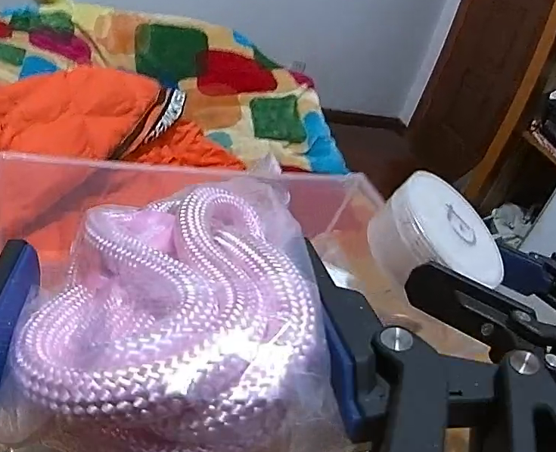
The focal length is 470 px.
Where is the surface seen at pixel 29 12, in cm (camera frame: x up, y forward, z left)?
(46.4, 83.9, 53.9)

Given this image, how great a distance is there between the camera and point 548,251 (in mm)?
1313

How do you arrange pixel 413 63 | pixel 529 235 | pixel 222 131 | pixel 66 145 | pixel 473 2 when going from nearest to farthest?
pixel 66 145
pixel 222 131
pixel 529 235
pixel 473 2
pixel 413 63

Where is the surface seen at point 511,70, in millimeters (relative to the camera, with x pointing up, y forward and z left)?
(657, 1954, -1166)

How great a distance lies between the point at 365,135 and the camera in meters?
2.483

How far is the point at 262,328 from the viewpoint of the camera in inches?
3.48

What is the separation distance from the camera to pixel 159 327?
86 millimetres

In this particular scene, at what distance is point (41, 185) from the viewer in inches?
9.03

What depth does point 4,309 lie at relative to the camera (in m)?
0.082

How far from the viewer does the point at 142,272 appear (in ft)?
0.316

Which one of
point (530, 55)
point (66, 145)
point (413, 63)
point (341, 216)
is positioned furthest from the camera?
point (413, 63)

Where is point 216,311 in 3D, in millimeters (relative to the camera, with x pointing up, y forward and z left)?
(-17, 90, 11)

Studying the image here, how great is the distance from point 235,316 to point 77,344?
3.1 cm

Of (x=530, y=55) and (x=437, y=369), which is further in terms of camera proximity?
(x=530, y=55)

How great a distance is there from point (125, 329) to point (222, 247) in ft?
0.097

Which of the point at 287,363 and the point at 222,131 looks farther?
the point at 222,131

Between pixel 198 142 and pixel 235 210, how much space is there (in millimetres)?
356

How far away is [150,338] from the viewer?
8.3 cm

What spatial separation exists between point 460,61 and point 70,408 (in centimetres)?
252.8

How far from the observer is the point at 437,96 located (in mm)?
2389

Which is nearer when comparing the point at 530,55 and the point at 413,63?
the point at 530,55

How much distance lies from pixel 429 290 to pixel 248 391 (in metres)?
0.107

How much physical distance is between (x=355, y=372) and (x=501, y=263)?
15.2cm
